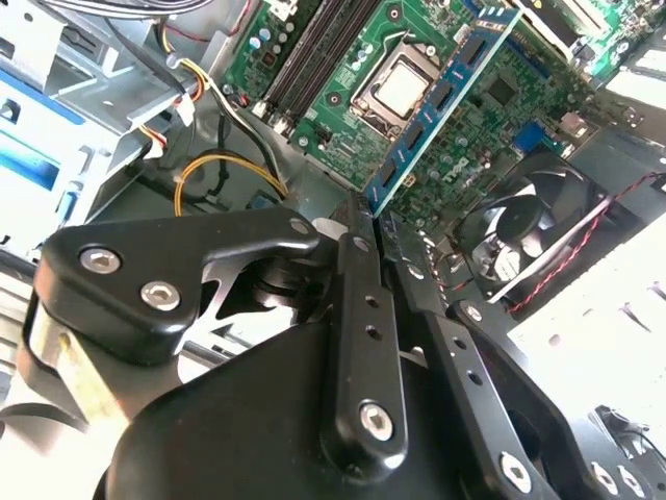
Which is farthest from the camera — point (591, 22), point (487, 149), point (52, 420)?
point (52, 420)

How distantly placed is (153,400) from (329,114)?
304 millimetres

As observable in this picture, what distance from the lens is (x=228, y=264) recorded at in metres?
0.096

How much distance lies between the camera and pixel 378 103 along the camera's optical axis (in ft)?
1.068

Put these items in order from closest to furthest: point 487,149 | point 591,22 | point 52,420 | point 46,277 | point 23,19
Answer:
point 46,277, point 23,19, point 591,22, point 487,149, point 52,420

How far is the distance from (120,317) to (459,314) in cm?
8.7

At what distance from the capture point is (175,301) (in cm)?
7.4

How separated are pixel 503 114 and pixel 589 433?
299 mm

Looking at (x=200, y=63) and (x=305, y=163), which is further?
(x=305, y=163)

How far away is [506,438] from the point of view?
2.85 inches

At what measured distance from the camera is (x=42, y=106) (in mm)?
184

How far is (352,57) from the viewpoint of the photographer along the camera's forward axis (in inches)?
12.34

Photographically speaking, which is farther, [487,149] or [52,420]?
[52,420]

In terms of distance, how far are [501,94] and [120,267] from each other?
0.330 metres

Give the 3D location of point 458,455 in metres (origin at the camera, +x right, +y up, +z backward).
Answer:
(0.022, -0.036, -0.071)

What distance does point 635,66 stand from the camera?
0.303 meters

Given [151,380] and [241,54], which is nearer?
[151,380]

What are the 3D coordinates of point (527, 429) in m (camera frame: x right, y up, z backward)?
(0.046, -0.043, -0.095)

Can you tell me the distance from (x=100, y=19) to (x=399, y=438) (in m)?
0.287

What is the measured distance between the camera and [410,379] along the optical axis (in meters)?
0.087

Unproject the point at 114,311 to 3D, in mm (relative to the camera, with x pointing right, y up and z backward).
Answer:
(-36, -11, -68)

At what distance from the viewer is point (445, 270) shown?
1.202 feet

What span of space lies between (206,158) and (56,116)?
0.450ft
